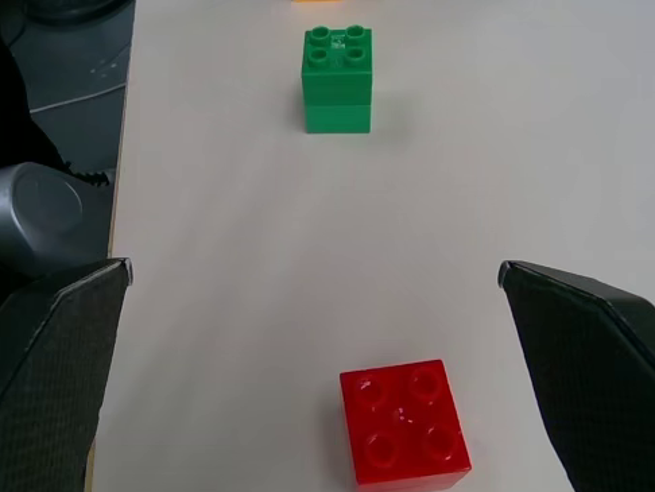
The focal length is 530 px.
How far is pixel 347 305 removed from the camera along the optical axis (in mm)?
199

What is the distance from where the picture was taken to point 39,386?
0.062m

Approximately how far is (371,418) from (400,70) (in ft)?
0.597

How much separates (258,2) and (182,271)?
0.594 ft

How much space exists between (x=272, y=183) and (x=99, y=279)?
15.2 centimetres

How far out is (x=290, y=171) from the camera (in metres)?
0.235

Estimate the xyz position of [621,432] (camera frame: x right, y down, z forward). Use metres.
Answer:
(0.038, 0.024, 0.071)

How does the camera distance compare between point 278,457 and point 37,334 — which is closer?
point 37,334

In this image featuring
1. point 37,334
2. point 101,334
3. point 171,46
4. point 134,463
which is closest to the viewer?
point 37,334

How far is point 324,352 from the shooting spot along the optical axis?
189 mm

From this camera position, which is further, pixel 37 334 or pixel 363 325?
pixel 363 325

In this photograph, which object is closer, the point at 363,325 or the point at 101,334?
the point at 101,334

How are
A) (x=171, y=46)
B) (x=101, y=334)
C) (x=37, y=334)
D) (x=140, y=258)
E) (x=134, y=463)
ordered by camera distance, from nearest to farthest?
1. (x=37, y=334)
2. (x=101, y=334)
3. (x=134, y=463)
4. (x=140, y=258)
5. (x=171, y=46)

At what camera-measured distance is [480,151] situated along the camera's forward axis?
236mm

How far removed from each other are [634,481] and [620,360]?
0.049 ft

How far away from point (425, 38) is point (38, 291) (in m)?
0.254

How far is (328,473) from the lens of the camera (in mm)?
168

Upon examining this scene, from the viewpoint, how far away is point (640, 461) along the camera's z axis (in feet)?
0.225

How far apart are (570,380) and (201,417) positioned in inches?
5.07

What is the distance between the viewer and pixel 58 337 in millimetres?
68

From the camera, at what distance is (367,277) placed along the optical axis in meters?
0.205

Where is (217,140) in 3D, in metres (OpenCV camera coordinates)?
(-0.052, -0.050, 0.247)

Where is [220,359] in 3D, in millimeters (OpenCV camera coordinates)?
(-38, 40, 189)
